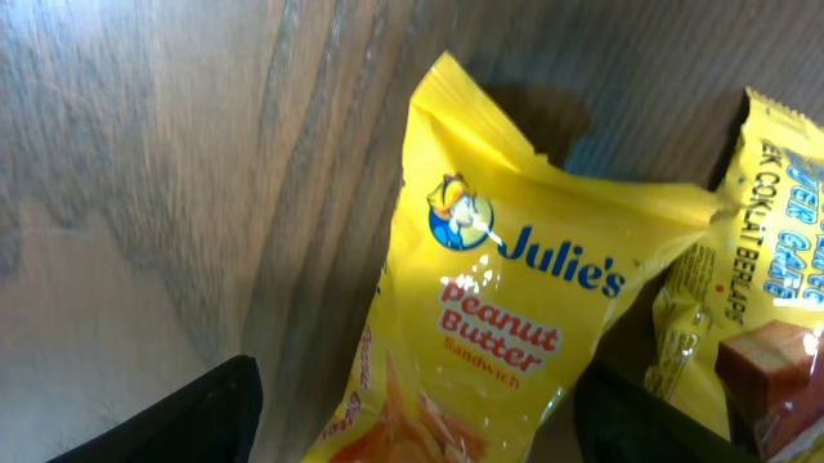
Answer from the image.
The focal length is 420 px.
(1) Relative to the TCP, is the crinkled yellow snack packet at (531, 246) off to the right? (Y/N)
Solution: Y
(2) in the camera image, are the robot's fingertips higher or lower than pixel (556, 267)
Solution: lower
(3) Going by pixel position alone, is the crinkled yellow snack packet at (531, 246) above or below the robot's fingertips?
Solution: above
